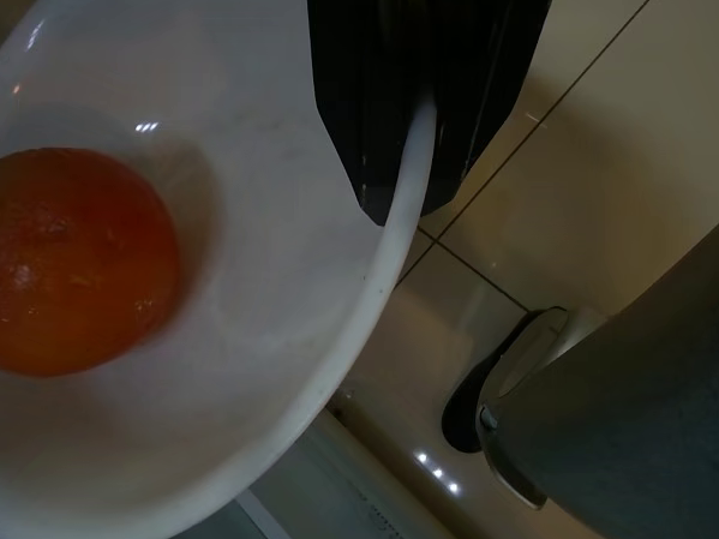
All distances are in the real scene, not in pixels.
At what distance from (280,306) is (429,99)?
2.84 inches

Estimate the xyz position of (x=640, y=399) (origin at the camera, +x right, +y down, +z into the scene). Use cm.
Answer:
(7.2, 3.3, 12.1)

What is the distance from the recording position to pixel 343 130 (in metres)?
0.076

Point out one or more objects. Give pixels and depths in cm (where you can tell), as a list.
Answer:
- round orange fruit (66, 262)
- white ceramic bowl (270, 298): 13.2 cm

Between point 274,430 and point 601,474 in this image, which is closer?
point 274,430

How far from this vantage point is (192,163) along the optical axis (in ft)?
0.543

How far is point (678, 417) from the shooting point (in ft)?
0.345

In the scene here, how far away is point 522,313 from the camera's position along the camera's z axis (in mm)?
635

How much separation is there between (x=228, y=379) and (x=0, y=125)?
0.149 m

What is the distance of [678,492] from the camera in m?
0.107

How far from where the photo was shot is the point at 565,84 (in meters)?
0.706

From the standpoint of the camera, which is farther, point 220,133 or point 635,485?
point 220,133

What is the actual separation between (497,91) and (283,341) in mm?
78

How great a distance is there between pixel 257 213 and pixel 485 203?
1.913ft

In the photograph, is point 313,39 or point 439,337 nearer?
point 313,39

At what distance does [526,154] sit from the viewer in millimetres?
692

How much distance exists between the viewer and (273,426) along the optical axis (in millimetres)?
89

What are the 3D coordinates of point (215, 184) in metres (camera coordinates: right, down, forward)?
(-0.048, -0.029, 0.160)
